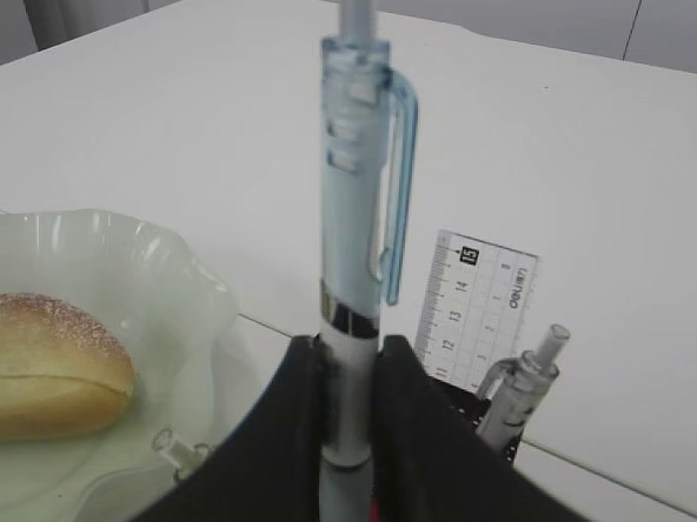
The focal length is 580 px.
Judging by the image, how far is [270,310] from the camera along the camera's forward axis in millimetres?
364

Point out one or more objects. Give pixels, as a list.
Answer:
- pale blue clear pen [354,207]
- clear ruler [477,307]

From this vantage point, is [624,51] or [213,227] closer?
[213,227]

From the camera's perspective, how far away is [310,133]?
544mm

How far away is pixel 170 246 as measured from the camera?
33.3cm

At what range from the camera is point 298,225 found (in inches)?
17.09

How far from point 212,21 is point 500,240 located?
1.869 feet

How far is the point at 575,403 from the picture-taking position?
0.316m

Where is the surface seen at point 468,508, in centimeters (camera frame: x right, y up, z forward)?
(1.3, -2.7, 6.5)

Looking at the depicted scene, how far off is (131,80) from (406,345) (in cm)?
61.6

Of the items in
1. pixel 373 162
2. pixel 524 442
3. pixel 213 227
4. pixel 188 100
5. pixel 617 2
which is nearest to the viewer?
pixel 373 162

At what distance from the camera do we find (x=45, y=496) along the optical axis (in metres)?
0.268

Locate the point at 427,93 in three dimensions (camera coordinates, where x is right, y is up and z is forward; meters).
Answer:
(0.086, 0.181, 0.615)

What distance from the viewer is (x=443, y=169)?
497mm

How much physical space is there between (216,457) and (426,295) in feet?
0.357

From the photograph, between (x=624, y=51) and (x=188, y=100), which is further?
(x=624, y=51)

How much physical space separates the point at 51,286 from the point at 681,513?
34.9 cm

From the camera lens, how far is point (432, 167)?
500 millimetres
